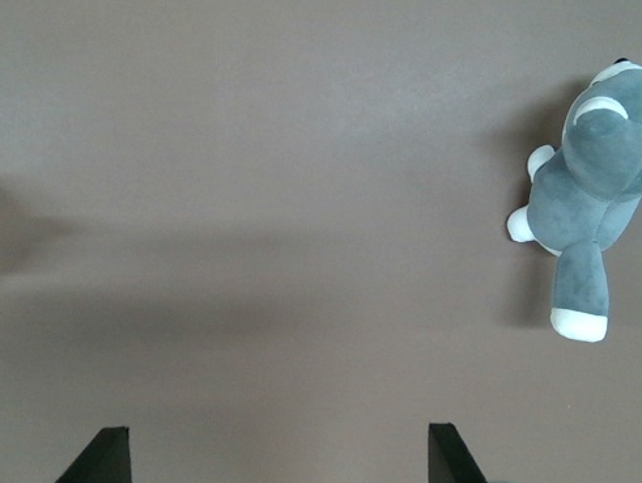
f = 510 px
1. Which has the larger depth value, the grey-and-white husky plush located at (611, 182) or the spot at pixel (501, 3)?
the spot at pixel (501, 3)
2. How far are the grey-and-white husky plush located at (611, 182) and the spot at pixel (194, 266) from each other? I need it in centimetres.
45 cm
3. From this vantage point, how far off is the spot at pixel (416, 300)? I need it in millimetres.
616 mm
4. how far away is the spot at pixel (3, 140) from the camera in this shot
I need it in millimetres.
589 mm
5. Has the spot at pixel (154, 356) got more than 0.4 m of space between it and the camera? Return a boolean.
true
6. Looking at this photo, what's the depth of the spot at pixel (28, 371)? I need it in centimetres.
64 cm
